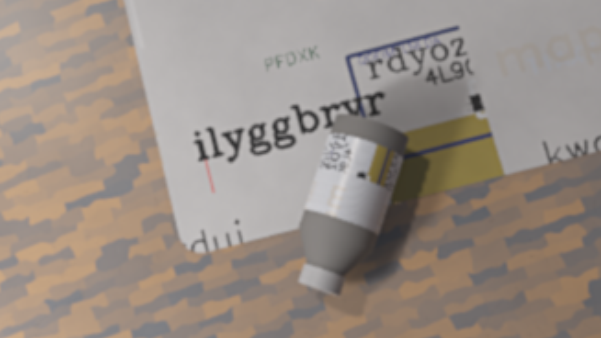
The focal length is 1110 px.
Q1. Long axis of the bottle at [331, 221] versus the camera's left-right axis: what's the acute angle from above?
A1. 71 deg

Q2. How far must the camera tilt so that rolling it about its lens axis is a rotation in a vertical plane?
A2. 81 deg

